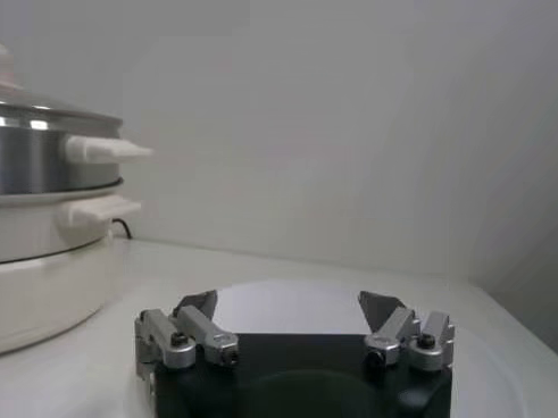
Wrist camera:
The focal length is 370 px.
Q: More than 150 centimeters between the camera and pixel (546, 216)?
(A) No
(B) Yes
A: A
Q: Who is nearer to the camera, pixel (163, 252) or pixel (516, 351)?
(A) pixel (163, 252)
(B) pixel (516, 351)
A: B
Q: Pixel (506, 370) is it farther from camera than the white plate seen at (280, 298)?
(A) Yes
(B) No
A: B
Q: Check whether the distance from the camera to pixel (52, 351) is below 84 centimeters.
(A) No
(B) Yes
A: B
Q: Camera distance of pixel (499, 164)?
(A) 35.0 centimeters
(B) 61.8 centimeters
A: B
